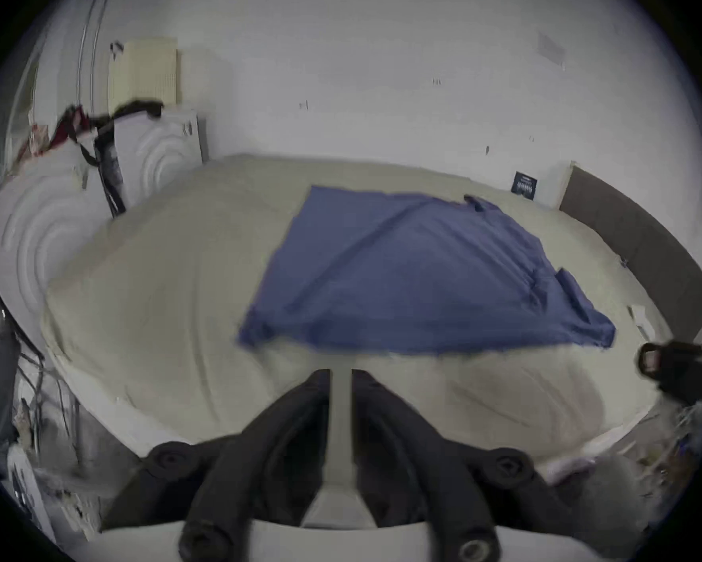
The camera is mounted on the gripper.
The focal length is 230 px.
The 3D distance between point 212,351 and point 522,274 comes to 53 centimetres.
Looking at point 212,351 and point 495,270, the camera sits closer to point 212,351.
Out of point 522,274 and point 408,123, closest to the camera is point 522,274.
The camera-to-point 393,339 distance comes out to 25 centimetres.
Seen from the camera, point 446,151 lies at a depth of 97 centimetres.
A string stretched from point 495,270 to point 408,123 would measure 92 centimetres.
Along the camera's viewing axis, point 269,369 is 21 centimetres out.
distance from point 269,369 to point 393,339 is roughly 14 centimetres
